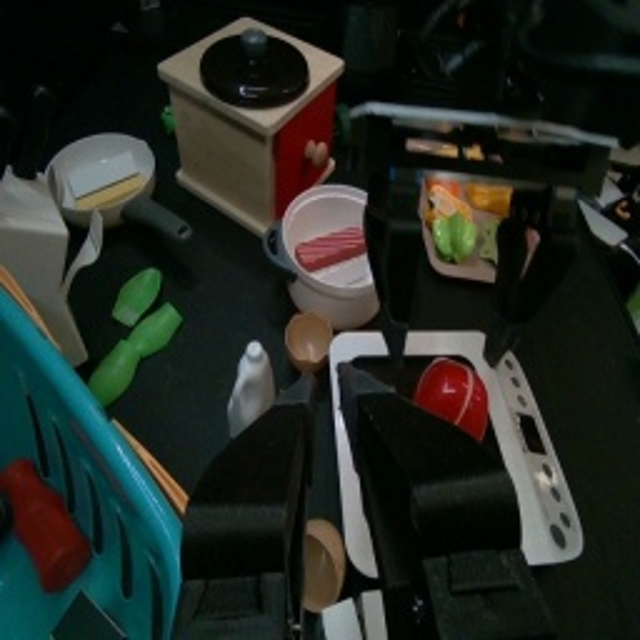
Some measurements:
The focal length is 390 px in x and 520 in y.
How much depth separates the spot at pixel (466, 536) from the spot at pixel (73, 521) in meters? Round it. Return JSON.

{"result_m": 0.17}

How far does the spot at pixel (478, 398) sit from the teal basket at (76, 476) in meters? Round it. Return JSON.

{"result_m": 0.25}

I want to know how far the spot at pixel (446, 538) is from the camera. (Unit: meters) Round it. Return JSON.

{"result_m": 0.07}

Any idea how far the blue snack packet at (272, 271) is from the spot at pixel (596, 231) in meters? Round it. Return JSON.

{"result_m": null}

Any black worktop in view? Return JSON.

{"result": true}

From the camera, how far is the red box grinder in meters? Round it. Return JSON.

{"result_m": 0.35}

